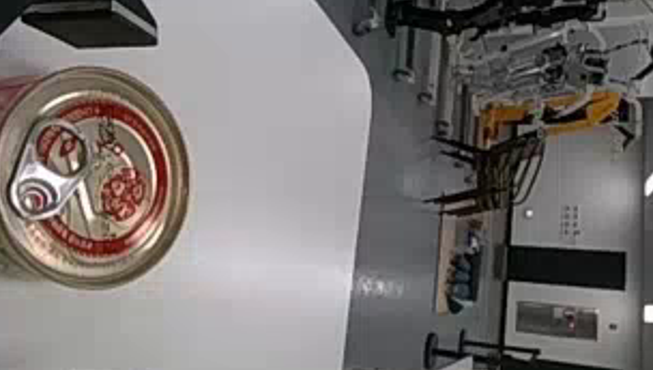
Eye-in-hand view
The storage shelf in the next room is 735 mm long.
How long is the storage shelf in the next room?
The storage shelf in the next room is 735 mm long.

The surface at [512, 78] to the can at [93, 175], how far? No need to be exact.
13ft

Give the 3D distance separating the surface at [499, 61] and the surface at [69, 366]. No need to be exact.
14ft

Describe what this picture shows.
A sideways view shows a can on a white table beside a black object, with a grey floor, chairs and other equipment in the room behind.

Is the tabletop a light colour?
Yes, it is.

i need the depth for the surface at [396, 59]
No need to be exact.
11ft

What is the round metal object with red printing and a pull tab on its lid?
It is a metal can with a pull-tab lid.

